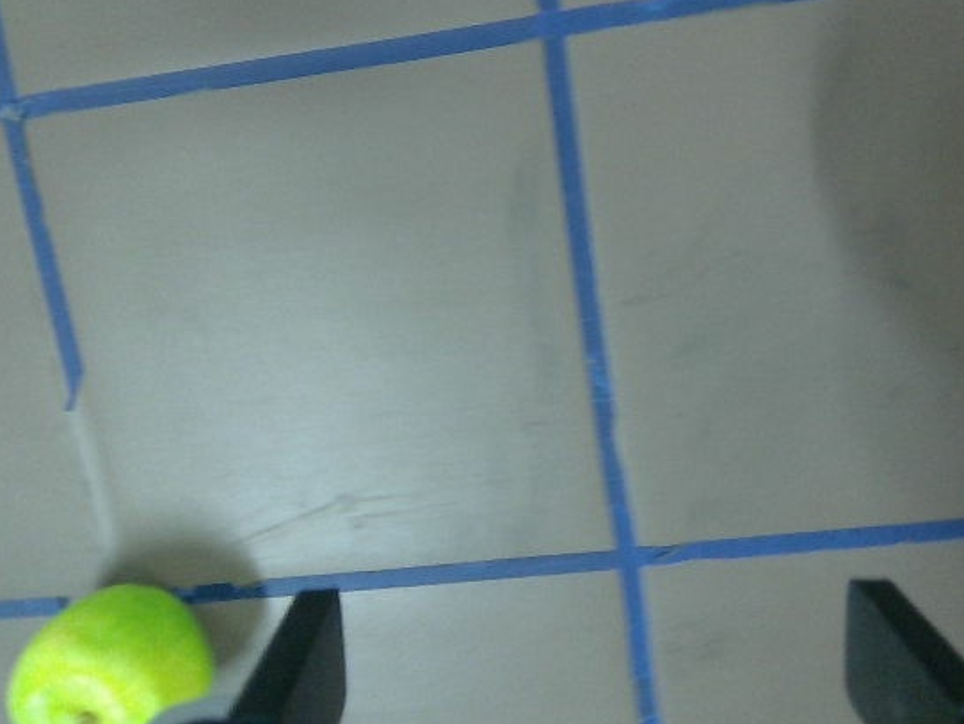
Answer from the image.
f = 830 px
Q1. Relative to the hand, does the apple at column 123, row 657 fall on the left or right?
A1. left

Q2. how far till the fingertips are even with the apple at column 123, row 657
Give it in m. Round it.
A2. 0.18 m

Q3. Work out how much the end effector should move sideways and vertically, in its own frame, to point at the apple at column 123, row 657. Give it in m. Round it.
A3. left: 0.19 m and down: 0.12 m

